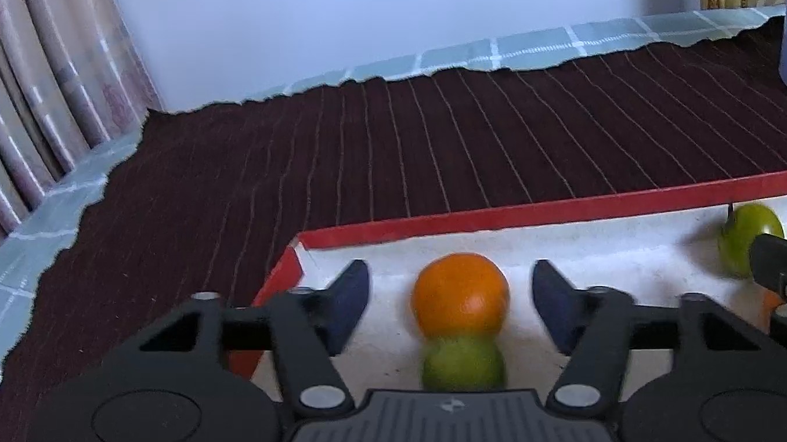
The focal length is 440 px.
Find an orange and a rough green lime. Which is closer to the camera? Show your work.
Orange: pixel (460, 293), depth ≈ 17.0 cm
Rough green lime: pixel (457, 363), depth ≈ 14.9 cm
Compare the depths: 14.9 < 17.0
Answer: rough green lime
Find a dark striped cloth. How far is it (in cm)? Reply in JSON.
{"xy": [221, 183], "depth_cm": 36.2}
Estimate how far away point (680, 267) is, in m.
0.19
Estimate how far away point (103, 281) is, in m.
0.28
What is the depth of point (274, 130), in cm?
42.6
